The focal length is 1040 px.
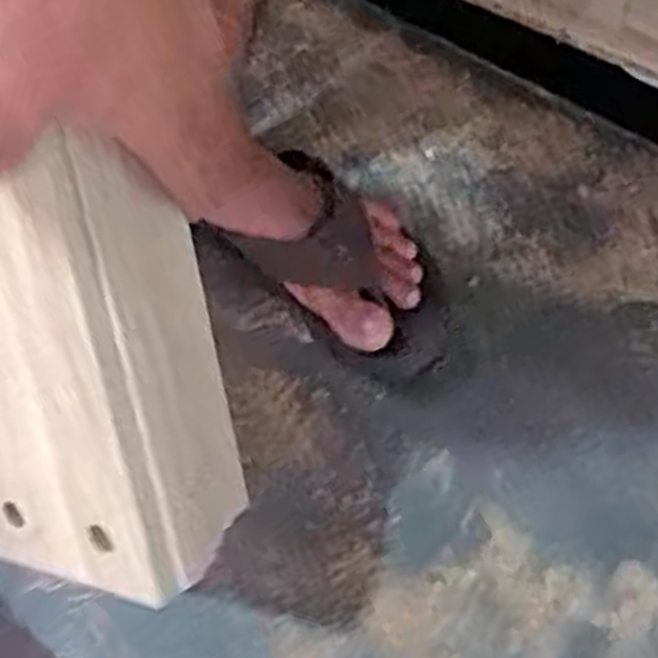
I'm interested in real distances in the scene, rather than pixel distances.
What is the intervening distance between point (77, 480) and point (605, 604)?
344 mm

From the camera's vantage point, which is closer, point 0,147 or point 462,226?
point 0,147

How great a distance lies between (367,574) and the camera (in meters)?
0.648

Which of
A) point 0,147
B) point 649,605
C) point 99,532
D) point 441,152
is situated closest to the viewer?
point 0,147

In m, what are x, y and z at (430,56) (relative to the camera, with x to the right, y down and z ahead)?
(0.083, -0.225, 0.851)

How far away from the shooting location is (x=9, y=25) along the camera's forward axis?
382 mm

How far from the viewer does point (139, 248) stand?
436 mm

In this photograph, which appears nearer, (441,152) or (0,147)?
(0,147)

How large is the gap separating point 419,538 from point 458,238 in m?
0.231

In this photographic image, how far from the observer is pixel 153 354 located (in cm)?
44.5

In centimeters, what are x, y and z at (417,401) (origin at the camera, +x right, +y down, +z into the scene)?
(5.9, 4.9, 70.2)

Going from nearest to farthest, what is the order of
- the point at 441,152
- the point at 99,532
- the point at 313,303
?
the point at 99,532 → the point at 313,303 → the point at 441,152

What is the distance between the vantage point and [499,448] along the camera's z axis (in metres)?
0.686

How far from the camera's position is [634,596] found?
63.7cm

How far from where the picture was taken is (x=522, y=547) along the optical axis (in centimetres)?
65.4

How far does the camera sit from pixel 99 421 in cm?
43.5

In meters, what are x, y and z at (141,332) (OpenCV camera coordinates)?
(-0.080, 0.002, 0.440)

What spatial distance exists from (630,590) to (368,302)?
245mm

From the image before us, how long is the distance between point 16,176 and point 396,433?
1.163ft

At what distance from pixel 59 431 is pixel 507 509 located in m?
0.322

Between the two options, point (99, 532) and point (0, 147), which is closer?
point (0, 147)

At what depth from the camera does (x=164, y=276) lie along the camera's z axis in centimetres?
44.9

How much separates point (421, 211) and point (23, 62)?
17.10 inches
